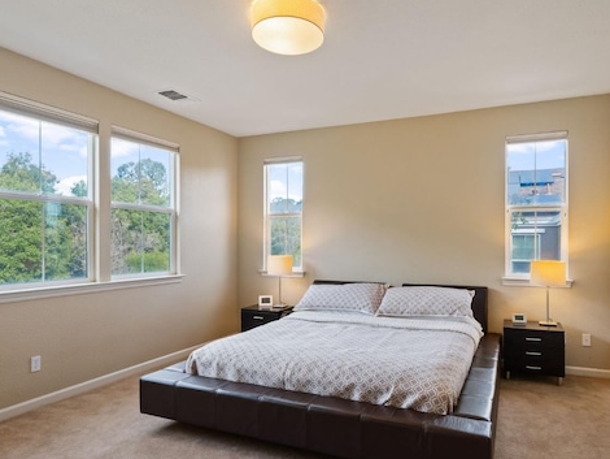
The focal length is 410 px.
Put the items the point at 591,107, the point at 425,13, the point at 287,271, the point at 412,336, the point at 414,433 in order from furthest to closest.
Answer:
the point at 287,271 > the point at 591,107 > the point at 412,336 > the point at 425,13 > the point at 414,433

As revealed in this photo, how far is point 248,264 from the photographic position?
5386 mm

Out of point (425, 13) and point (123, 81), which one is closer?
point (425, 13)

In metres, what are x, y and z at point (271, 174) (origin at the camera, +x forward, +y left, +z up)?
(5.33, 0.41, 0.69)

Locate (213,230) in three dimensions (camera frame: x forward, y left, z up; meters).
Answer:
(5.05, 1.09, -0.02)

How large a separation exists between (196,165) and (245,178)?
2.54ft

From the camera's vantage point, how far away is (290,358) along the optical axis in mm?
2615

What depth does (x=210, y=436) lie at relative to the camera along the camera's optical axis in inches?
106

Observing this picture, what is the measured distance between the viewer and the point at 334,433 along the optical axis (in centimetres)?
219

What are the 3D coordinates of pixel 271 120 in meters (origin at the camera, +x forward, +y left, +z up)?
(4.73, 0.36, 1.22)

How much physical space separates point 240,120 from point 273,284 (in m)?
2.00

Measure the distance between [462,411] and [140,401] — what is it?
209 cm

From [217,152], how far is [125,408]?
305 centimetres

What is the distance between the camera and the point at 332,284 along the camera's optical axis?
4589 millimetres

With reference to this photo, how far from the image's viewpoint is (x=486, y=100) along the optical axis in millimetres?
3878

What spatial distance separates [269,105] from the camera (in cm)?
423

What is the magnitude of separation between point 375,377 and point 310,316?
5.29 feet

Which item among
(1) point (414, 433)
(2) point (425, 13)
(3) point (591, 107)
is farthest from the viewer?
(3) point (591, 107)

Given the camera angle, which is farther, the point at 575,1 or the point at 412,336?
the point at 412,336

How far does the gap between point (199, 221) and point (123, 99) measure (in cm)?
147

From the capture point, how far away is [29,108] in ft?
10.8

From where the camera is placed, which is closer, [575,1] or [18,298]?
[575,1]

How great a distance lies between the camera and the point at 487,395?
7.31ft
